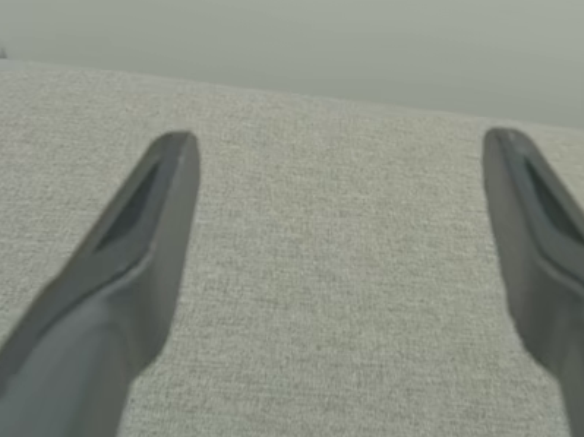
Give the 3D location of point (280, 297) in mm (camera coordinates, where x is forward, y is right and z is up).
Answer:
(282, -4, -30)

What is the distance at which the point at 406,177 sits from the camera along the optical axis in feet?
1.178

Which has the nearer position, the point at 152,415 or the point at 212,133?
the point at 152,415

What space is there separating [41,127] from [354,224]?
0.165 meters

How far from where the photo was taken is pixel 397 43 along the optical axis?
62.2cm

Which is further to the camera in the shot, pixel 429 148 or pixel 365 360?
pixel 429 148

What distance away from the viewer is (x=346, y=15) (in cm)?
61.0

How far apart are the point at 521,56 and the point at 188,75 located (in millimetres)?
306

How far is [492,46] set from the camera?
24.25 inches

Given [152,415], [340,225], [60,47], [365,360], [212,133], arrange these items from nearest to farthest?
1. [152,415]
2. [365,360]
3. [340,225]
4. [212,133]
5. [60,47]

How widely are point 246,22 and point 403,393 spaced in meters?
0.444

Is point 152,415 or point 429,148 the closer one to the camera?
point 152,415

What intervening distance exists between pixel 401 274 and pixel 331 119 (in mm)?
133

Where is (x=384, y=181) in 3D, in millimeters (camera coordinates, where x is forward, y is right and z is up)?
(354, 46, 18)

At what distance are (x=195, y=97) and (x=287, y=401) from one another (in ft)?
0.700

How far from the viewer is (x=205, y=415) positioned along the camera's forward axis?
23.9 cm

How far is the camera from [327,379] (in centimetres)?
25.6

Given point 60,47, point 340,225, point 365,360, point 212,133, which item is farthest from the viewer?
point 60,47

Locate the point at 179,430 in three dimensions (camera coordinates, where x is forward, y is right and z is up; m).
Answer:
(0.234, -0.035, -0.065)

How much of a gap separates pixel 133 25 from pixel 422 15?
259mm

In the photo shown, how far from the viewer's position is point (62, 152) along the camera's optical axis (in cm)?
34.0

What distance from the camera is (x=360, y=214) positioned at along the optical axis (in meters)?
0.329

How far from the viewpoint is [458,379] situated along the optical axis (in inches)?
10.32
